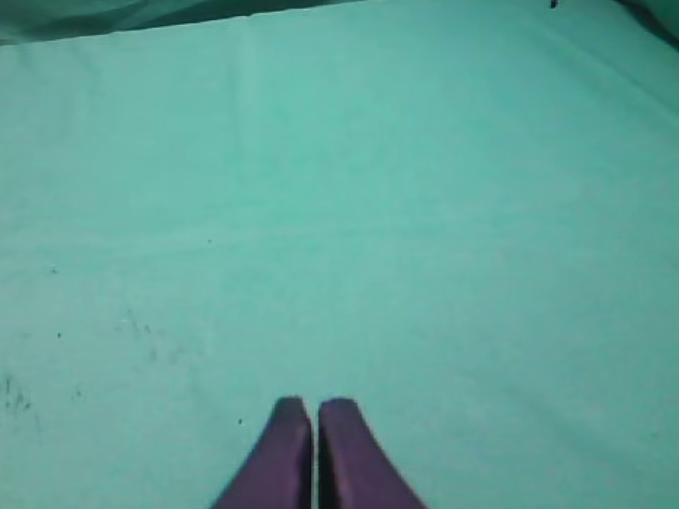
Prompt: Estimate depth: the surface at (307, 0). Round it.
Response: Measured from the camera, the surface at (307, 0) is 0.67 m away.

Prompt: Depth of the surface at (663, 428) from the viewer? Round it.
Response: The surface at (663, 428) lies at roughly 0.27 m from the camera.

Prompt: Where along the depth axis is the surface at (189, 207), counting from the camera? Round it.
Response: The depth of the surface at (189, 207) is 0.40 m.

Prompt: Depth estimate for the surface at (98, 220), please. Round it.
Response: Along the camera's viewing axis, the surface at (98, 220) is 0.40 m out.

